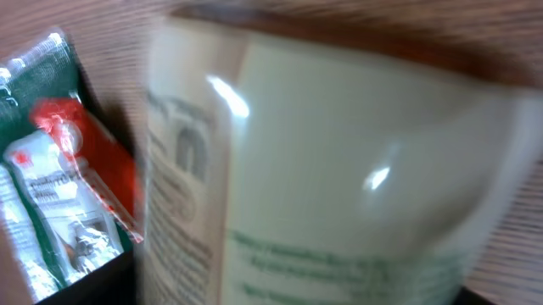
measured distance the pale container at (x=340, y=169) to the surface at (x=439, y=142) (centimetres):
3.0
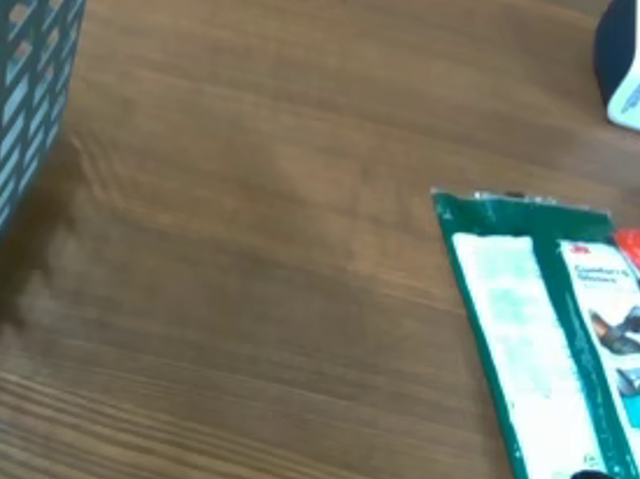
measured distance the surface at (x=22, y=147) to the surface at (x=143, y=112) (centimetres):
16.6
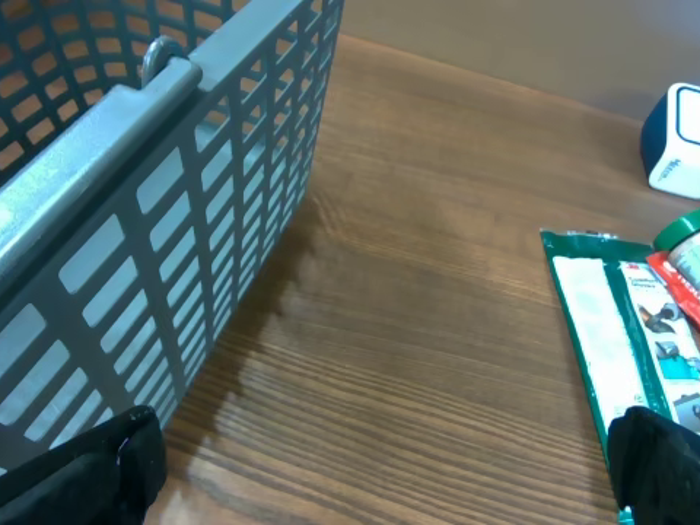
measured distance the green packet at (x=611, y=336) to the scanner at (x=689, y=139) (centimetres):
29.8
